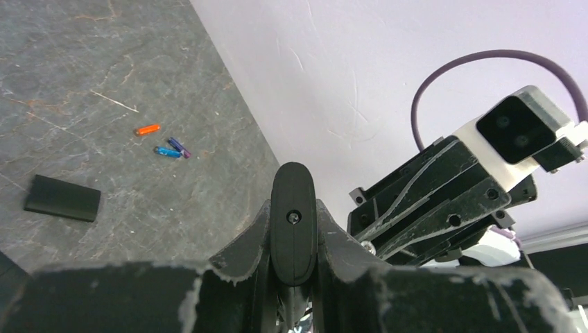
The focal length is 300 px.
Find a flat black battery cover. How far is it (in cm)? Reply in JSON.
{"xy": [63, 198], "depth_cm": 31.4}
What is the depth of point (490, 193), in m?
0.205
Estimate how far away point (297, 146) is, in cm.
81.5
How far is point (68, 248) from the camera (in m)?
0.305
